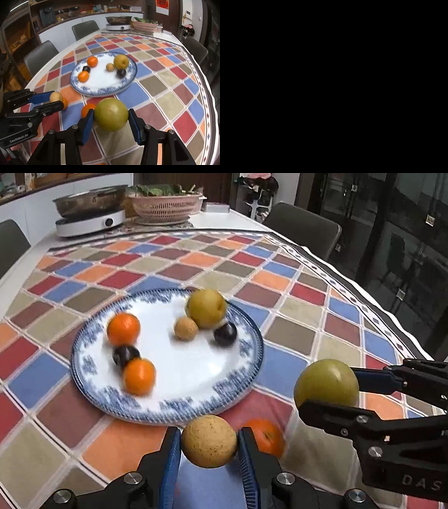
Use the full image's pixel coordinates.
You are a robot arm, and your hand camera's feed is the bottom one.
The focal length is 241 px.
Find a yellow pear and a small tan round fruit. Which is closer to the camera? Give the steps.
Yellow pear: at (206, 307), depth ≈ 26.9 cm
Small tan round fruit: at (209, 445), depth ≈ 10.4 cm
Compare the depths: 10.4 < 26.9
Answer: small tan round fruit
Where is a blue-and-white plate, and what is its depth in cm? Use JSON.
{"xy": [211, 405], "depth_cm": 20.8}
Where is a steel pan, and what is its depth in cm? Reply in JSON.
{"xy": [91, 211], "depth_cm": 55.2}
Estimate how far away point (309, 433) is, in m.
0.21
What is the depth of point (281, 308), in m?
0.35
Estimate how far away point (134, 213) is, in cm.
68.0
